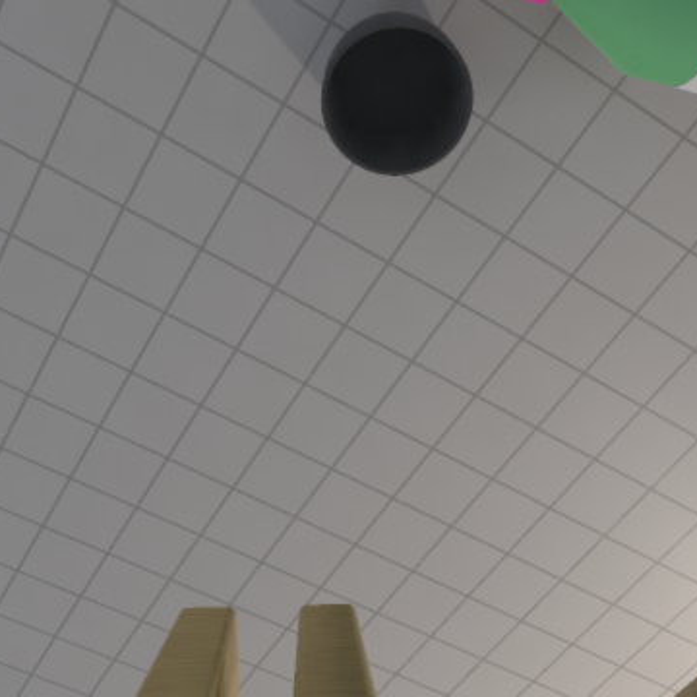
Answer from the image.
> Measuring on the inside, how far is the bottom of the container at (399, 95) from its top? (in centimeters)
3.3
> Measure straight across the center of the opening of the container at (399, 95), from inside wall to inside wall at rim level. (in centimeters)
4.4
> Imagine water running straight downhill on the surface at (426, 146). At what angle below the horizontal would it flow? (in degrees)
87
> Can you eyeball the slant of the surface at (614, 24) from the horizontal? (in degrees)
48
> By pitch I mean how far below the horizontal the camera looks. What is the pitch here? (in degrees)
60
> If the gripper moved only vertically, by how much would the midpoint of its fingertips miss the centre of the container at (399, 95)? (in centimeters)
4.6
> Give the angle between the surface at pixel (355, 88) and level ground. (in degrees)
0
